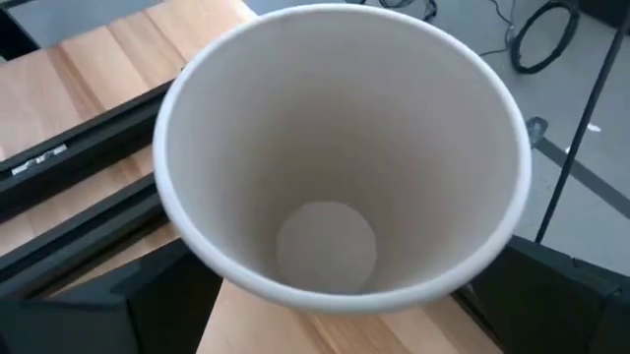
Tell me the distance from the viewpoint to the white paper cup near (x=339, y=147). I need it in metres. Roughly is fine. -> ~0.12 meters
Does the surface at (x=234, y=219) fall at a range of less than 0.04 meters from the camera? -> nope
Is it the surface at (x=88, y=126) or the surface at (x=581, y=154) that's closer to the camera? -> the surface at (x=88, y=126)
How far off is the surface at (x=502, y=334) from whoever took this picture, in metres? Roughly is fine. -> ~0.09 meters
